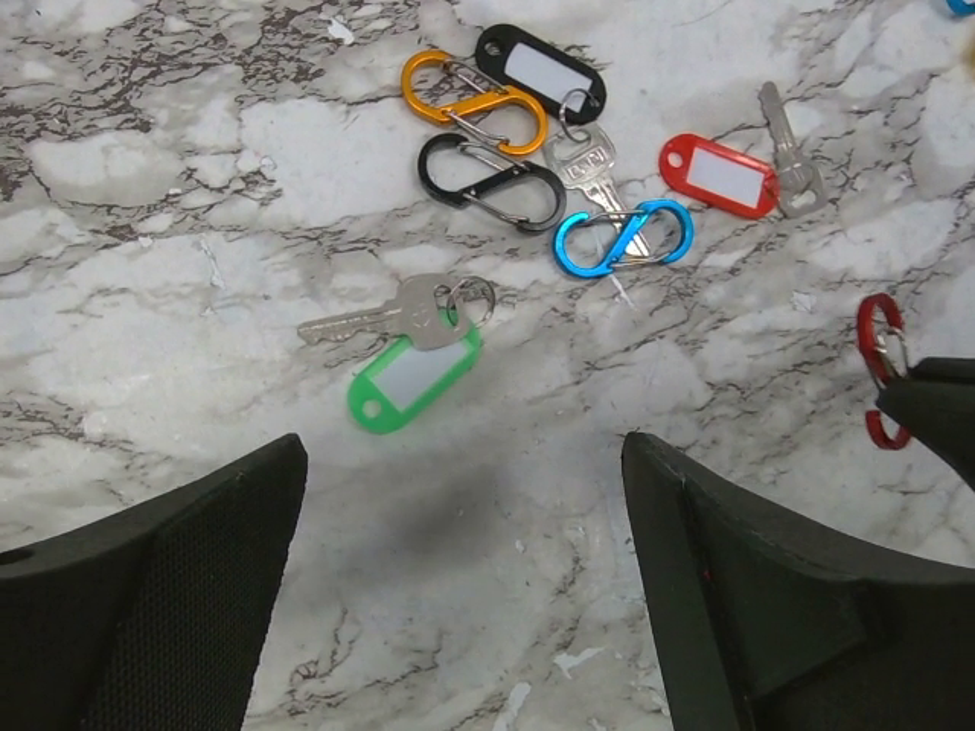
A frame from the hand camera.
In the frame, is the silver key @ 366,319 left or right of the gripper jaws?

left

Using the black clip hook @ 489,180 as the anchor, which vertical direction in the image is the silver key @ 366,319? Answer up or down.

down

Which side of the blue clip hook @ 620,241 are the gripper jaws on in the image, right or left?

left

answer left or right: which way must the red plastic tag @ 719,172 move to be horizontally centred in the image?

left

If you compare how far the black plastic tag @ 541,69 and the green plastic tag @ 412,381 are from the gripper's fingertips, which one is closer?

the green plastic tag

Is the orange clip hook @ 473,101 more than 2 cm out of line with the gripper's direction of pointing? (Y/N)

Y

If the robot picked up the green plastic tag @ 412,381 and carried it over to the blue clip hook @ 620,241, would it move up or down in the image?

up

Image-space vertical direction needed to move the red plastic tag @ 719,172 onto the silver key @ 366,319: up or down?

down

